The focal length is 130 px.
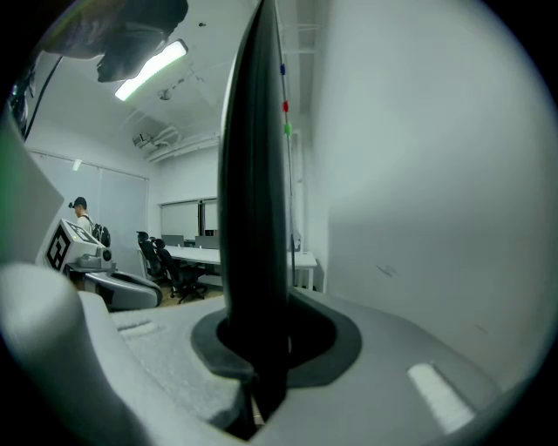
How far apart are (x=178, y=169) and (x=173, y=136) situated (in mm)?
729

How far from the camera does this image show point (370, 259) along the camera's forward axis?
0.539 meters

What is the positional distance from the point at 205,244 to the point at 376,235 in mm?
2641

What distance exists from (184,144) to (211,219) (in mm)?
1633

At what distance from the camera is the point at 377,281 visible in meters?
0.466

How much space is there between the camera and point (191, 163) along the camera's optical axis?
2361 millimetres

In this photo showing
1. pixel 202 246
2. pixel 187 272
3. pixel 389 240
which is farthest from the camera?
pixel 202 246

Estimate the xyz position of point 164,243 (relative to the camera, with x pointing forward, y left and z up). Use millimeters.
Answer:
(1448, 1624, -286)

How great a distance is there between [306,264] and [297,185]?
1314mm

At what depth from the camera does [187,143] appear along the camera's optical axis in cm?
202.0

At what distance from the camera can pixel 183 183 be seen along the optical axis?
238.9cm

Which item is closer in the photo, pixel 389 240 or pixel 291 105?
pixel 389 240

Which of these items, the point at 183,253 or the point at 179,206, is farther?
the point at 179,206

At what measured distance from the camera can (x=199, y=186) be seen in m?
2.369

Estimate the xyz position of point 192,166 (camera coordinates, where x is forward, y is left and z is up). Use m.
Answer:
(2.363, 1.915, 1.194)

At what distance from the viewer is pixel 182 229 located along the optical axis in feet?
8.187

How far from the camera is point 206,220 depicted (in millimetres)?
2472
